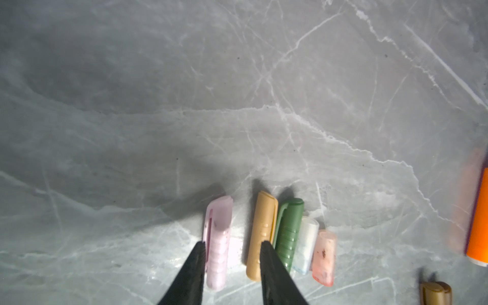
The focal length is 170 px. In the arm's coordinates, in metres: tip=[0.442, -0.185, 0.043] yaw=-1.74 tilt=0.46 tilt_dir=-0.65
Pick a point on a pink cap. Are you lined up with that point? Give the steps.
Pink cap: at (219, 209)
Going straight down, the gripper lands at: (226, 236)
Error right in the image ~ -0.004 m
Error up in the image ~ 0.017 m
Image right, in the arm's axes = (cos(yaw), sin(yaw)) = (cos(-1.74), sin(-1.74)) = (-0.168, -0.986)
Image up, in the arm's axes = (-sin(yaw), cos(yaw)) = (0.986, -0.168)
Move = error right * image right + error up * image up = -0.004 * (-0.168, -0.986) + 0.017 * (0.986, -0.168) = (0.017, 0.001) m
New position = tip + move = (0.442, -0.185) + (0.017, 0.001) = (0.459, -0.184) m
Distance to move = sqrt(0.017**2 + 0.001**2) = 0.017 m
Lined up (within 0.02 m)? 0.017 < 0.02, so yes
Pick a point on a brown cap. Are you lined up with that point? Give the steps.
Brown cap: at (436, 292)
Going straight down, the gripper lands at: (226, 236)
Error right in the image ~ 0.208 m
Error up in the image ~ -0.078 m
Image right, in the arm's axes = (cos(yaw), sin(yaw)) = (cos(-1.74), sin(-1.74)) = (-0.168, -0.986)
Image up, in the arm's axes = (-sin(yaw), cos(yaw)) = (0.986, -0.168)
Move = error right * image right + error up * image up = 0.208 * (-0.168, -0.986) + (-0.078) * (0.986, -0.168) = (-0.112, -0.192) m
New position = tip + move = (0.442, -0.185) + (-0.112, -0.192) = (0.330, -0.377) m
Distance to move = sqrt((-0.112)**2 + (-0.192)**2) = 0.222 m
Lined up (within 0.02 m)? 0.222 >= 0.02, so no
